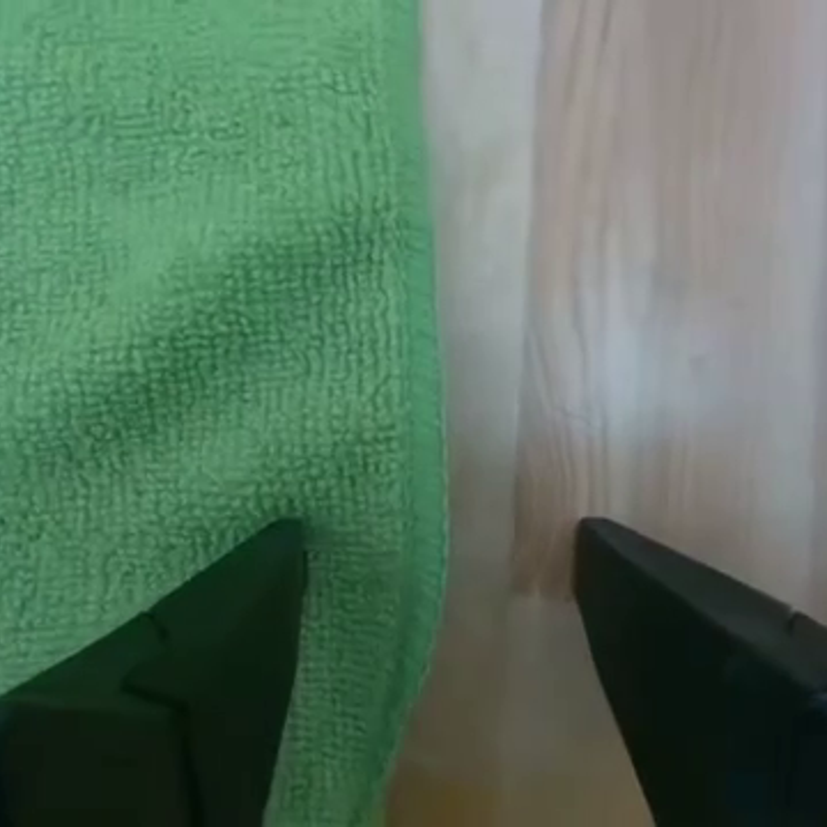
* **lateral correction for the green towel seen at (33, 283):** left
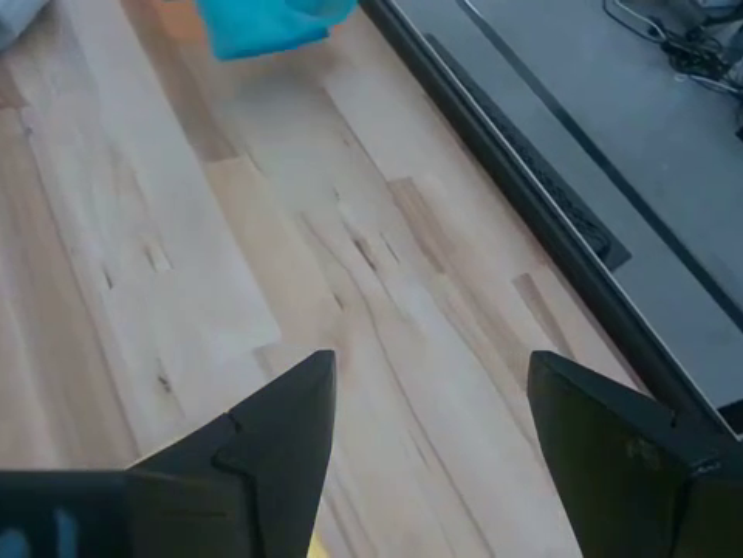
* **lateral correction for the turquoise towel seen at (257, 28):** left
